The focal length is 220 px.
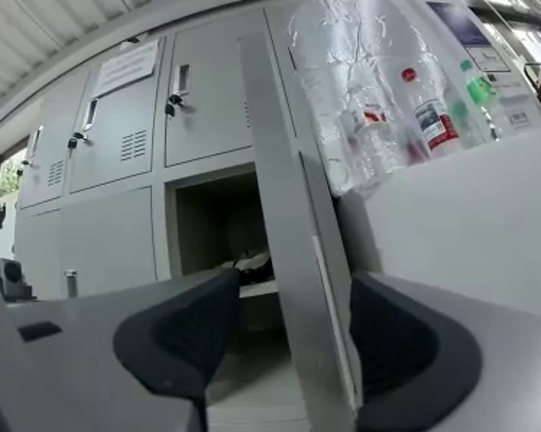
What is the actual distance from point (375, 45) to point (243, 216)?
0.651m

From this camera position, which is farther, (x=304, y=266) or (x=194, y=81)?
(x=194, y=81)

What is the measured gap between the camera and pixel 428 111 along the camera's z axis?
0.330m

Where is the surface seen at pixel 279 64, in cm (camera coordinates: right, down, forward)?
(1.4, -32.2, 39.2)

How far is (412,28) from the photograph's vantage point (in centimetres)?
41.9

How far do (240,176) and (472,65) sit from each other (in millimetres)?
657

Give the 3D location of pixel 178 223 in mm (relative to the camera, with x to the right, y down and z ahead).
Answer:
(-177, 18, 416)

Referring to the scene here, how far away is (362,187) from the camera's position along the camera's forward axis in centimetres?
28.7

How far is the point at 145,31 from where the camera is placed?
3.456 feet

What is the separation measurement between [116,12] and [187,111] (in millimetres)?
1634

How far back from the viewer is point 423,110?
34.0cm

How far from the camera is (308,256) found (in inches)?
4.53

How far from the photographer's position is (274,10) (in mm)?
417

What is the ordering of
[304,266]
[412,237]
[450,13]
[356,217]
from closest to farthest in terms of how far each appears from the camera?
[304,266] → [412,237] → [356,217] → [450,13]

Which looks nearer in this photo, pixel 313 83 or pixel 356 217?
pixel 356 217

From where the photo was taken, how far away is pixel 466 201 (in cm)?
25.7

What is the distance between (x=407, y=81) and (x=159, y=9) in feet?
5.217

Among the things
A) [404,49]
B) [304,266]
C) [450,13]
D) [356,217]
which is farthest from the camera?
[450,13]

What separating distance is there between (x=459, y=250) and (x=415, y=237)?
0.247 ft

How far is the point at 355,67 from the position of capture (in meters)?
0.427

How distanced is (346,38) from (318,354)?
2.228ft

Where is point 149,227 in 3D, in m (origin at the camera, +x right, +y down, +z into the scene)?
(-0.225, 0.028, 0.394)

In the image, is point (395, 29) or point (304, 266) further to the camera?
point (395, 29)
